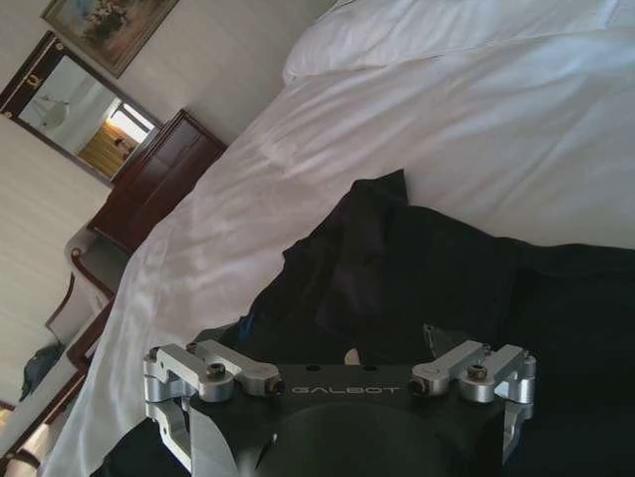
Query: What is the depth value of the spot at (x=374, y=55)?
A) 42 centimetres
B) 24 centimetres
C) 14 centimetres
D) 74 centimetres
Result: D) 74 centimetres
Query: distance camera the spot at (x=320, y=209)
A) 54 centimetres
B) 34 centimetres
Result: A) 54 centimetres
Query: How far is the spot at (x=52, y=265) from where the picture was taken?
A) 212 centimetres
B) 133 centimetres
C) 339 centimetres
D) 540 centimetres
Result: C) 339 centimetres
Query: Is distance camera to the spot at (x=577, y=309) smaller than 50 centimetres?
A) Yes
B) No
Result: A) Yes
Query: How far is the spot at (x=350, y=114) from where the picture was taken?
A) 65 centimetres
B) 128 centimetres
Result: A) 65 centimetres
